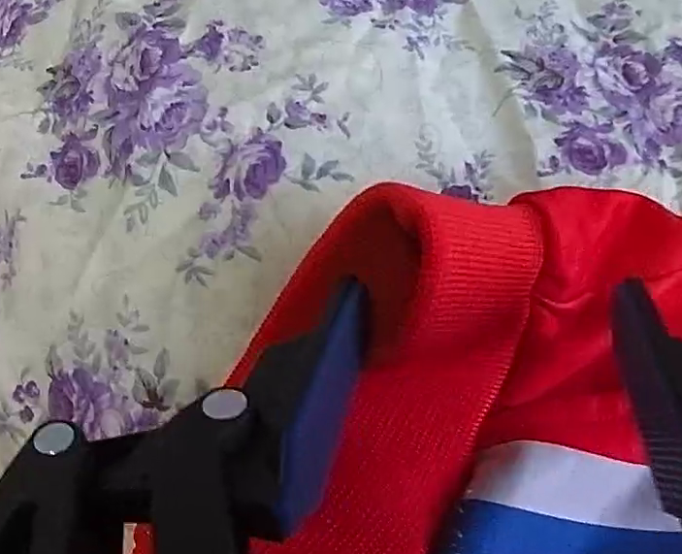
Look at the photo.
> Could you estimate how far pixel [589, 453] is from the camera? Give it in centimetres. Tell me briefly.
Pixel [589, 453] sits about 12.0 cm away.
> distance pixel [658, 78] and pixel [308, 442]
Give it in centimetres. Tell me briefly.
Looks like 16.7 cm.
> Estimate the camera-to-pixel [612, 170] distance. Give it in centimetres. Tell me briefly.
Roughly 16.2 cm from the viewpoint.
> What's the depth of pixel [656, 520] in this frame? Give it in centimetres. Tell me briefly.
Roughly 11.4 cm.
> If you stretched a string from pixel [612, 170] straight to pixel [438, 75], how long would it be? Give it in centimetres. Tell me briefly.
Straight line: 6.1 cm.
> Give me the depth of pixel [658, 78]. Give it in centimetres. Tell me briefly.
Roughly 17.2 cm.
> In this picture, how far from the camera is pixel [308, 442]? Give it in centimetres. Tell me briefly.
Pixel [308, 442] sits about 8.8 cm away.
